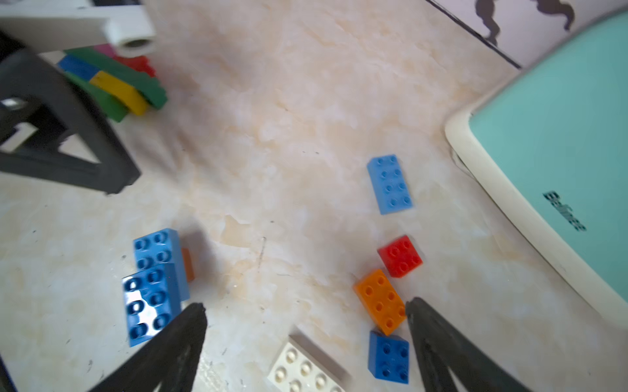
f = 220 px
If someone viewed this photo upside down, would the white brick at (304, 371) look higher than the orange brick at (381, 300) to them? Yes.
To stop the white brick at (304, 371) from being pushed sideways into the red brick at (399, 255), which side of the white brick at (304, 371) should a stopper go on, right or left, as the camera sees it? Right.
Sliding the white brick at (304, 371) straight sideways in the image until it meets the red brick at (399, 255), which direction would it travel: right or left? Right.
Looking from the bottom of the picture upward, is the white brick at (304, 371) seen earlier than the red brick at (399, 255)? Yes.
